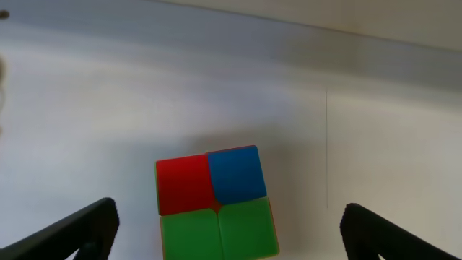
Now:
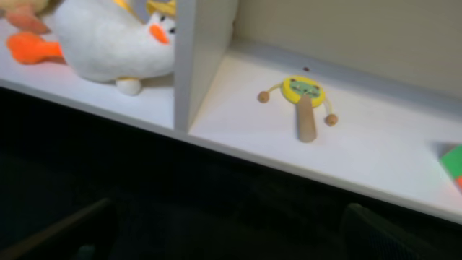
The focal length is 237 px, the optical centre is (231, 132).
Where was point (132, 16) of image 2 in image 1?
out of view
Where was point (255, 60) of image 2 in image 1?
out of view
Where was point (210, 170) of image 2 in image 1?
out of view
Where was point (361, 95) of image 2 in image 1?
[169, 50]
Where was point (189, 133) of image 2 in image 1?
out of view
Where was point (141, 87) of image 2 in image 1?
out of view
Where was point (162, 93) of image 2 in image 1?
out of view
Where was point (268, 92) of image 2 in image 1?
out of view
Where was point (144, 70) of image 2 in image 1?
out of view
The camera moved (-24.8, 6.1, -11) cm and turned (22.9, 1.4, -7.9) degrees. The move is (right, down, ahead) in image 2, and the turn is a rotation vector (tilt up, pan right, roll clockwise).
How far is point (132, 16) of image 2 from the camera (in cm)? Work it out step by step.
In image 1: out of view, so can't triangulate
Estimated depth ≈ 22.4 cm
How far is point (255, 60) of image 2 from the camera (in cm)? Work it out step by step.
In image 1: out of view, so can't triangulate
Estimated depth ≈ 34.1 cm
